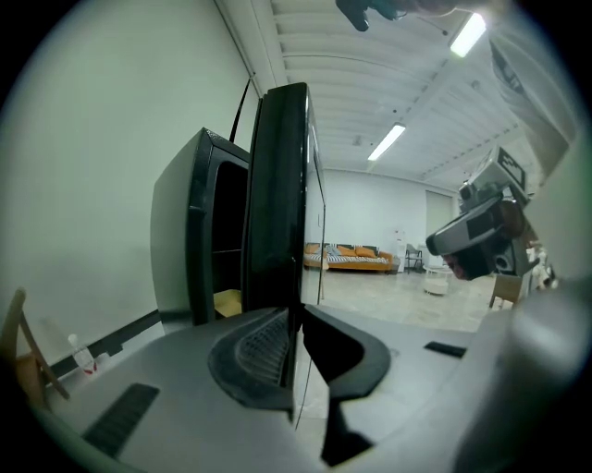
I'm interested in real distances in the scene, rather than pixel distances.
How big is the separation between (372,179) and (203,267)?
453.1 cm

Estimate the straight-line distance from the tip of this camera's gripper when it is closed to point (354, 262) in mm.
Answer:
3364

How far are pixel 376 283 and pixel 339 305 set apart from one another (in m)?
1.370

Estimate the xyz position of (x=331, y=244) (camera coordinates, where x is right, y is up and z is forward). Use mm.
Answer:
(1014, -206, 3731)

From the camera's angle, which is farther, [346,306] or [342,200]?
[342,200]

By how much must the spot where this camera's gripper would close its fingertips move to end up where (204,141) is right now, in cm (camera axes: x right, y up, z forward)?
(-12.5, 17.8, 3.4)

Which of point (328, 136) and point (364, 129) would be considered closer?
point (364, 129)

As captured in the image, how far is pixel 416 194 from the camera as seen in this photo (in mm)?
3485

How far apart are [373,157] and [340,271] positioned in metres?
2.722

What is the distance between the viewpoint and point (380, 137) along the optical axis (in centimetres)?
220.8

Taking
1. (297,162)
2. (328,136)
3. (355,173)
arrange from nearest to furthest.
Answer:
1. (297,162)
2. (328,136)
3. (355,173)

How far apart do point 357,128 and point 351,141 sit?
44.2 cm

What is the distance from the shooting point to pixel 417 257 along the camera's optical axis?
335.7cm

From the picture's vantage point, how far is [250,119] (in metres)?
1.217

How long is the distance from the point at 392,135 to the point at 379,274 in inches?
118.79

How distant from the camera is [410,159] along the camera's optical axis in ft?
8.816

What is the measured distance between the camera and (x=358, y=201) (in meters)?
3.662

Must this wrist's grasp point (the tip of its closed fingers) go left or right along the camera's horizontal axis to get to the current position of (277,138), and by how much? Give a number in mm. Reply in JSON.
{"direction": "left", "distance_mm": 22}

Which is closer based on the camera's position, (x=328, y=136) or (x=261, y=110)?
(x=261, y=110)

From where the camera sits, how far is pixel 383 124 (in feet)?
6.042

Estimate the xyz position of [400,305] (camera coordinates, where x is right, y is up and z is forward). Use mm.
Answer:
(1550, -1000, 1624)

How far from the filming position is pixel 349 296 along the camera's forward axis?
2.007 meters

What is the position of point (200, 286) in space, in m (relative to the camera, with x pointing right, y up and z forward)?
(-0.126, -0.067, 0.161)

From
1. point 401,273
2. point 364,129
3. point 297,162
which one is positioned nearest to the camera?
point 297,162

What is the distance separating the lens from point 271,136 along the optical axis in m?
0.103

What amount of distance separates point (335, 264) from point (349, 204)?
1740mm

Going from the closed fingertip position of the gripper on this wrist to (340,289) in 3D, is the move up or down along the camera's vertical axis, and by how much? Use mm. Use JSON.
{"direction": "down", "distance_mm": 851}
